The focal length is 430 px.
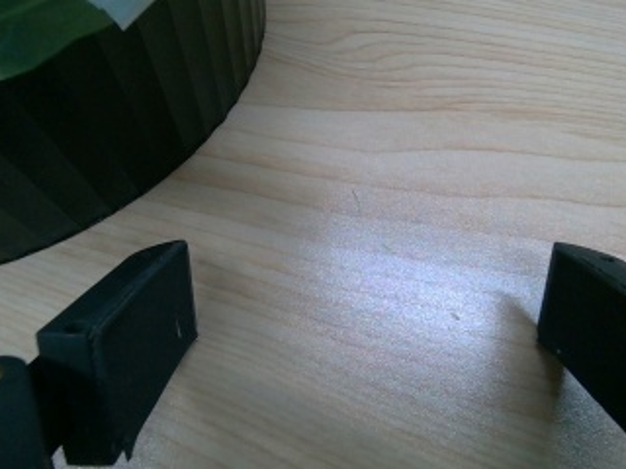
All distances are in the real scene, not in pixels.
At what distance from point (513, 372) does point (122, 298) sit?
83 millimetres

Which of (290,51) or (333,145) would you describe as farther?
(290,51)

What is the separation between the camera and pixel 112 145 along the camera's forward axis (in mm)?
100

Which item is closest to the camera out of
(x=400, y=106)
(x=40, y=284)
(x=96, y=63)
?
(x=96, y=63)

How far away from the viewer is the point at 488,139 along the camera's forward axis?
0.416ft

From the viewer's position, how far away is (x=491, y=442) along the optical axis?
88mm

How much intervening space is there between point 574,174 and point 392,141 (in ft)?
0.176

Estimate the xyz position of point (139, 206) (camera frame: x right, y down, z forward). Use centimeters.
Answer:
(-4.7, -0.8, 11.8)

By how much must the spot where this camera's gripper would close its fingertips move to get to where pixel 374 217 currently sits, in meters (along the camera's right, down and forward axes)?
(0.003, -0.011, 0.003)

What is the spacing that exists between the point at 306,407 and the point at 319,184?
2.32 inches

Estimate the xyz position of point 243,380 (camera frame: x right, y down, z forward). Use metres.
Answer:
(-0.015, 0.033, 0.095)

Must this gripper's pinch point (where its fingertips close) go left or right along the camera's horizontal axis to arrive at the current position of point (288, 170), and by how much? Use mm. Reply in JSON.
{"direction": "left", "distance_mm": 20}

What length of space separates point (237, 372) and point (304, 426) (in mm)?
19

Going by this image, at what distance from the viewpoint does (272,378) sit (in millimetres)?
96

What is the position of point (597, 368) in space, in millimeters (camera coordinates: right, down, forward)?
(50, 23, 72)

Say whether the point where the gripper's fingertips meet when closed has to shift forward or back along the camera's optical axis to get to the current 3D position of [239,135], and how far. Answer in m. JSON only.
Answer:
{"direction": "forward", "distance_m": 0.018}

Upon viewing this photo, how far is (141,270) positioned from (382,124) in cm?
8.7

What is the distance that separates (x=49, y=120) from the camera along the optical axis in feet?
0.280

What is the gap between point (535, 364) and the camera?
95 millimetres

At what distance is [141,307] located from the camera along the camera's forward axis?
0.226ft

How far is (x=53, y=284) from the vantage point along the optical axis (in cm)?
10.8

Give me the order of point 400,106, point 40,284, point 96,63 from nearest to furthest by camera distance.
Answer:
point 96,63
point 40,284
point 400,106

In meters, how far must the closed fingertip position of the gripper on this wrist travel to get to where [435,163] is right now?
0.037

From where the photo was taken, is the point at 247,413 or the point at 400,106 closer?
the point at 247,413

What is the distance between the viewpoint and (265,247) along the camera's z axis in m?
0.111

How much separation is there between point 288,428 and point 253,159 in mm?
73

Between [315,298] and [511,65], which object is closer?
[315,298]
